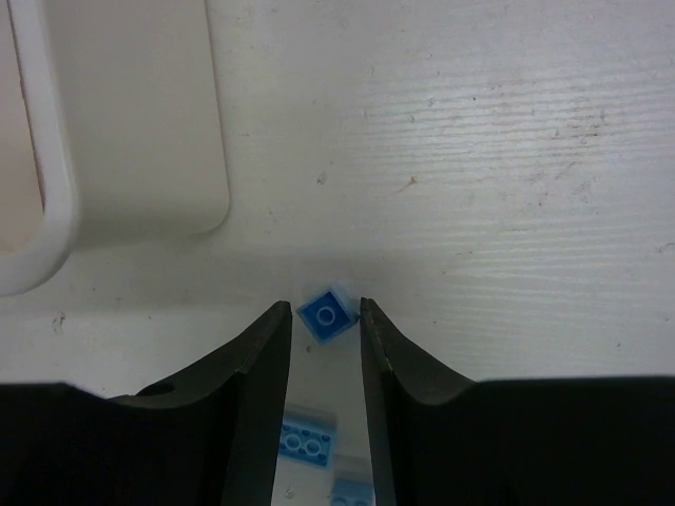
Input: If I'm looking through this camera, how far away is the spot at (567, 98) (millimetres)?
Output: About 137 millimetres.
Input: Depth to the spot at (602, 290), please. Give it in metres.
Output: About 0.141 metres.
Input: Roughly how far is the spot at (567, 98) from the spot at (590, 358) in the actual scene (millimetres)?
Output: About 89 millimetres.
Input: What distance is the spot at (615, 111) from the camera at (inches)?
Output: About 5.3 inches.
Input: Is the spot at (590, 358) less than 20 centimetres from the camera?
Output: Yes.
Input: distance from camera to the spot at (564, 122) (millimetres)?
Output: About 138 millimetres.
